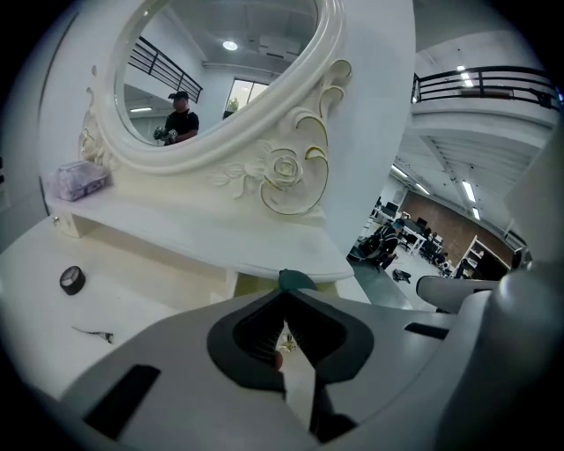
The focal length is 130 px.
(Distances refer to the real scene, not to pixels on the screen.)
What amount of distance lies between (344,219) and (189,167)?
13.69 inches

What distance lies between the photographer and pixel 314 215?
261 millimetres

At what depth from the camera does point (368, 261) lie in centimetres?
186.1

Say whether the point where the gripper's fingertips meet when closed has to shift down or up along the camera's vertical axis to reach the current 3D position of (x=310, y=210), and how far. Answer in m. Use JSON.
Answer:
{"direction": "up", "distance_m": 0.082}

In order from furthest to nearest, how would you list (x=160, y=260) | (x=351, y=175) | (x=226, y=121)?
(x=351, y=175)
(x=160, y=260)
(x=226, y=121)

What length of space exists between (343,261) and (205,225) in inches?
8.46

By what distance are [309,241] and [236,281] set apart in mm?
133

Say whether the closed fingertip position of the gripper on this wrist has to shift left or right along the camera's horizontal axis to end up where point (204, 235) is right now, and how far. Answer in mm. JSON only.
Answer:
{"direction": "left", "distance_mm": 111}

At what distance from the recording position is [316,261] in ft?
0.586

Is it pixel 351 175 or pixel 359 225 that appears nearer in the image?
pixel 351 175

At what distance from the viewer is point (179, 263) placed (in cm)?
19.8

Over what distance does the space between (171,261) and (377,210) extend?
14.876 ft

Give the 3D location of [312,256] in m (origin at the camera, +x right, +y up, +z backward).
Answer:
(0.042, -0.046, -0.186)

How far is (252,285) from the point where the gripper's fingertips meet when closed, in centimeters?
10.3

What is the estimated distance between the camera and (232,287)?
127 millimetres

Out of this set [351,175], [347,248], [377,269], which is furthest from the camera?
[377,269]

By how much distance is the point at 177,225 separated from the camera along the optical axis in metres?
0.156

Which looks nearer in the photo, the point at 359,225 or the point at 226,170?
the point at 226,170

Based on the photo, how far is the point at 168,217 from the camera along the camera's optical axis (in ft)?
0.543

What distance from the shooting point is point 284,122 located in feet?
0.580

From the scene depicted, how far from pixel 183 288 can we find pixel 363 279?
1.924 meters

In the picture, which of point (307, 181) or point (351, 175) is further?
point (351, 175)

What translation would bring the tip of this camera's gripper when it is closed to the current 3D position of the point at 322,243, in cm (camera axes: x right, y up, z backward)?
(6.3, 2.0, -12.0)

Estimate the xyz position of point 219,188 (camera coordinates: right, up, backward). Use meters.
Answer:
(-0.111, 0.064, -0.218)

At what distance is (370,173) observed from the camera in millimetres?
274

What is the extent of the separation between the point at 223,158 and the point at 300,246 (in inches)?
7.35

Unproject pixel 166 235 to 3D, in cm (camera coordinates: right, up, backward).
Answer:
(-14.3, -1.3, -13.2)
